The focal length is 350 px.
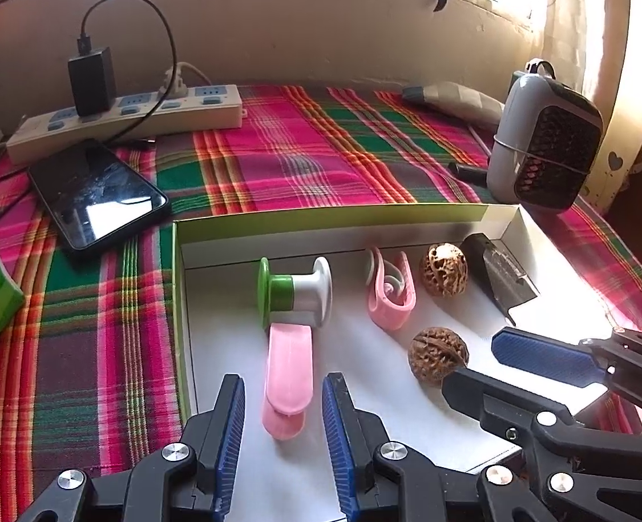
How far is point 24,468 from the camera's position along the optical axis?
0.093 metres

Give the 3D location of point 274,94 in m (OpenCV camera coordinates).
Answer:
(-0.055, -0.218, 0.419)

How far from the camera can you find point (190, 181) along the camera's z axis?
250 millimetres

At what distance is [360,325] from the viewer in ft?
0.593

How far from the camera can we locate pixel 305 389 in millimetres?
125

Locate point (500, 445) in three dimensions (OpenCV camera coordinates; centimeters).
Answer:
(9.3, 8.9, 14.2)

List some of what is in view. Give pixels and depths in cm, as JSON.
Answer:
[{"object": "pink clip", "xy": [289, 377], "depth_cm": 12.8}]

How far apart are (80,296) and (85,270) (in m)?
0.020

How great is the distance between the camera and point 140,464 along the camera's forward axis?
2.52 inches

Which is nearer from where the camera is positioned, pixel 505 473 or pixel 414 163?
pixel 505 473

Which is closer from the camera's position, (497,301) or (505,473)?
(505,473)

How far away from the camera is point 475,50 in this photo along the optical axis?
1.686 feet

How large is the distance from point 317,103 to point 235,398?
0.397m

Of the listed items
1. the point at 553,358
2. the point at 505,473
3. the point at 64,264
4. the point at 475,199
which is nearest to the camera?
the point at 505,473

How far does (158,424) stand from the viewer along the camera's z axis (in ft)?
0.415

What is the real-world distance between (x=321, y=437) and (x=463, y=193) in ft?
0.838

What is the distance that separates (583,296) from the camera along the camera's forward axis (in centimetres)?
18.7

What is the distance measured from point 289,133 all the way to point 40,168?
24.2 cm
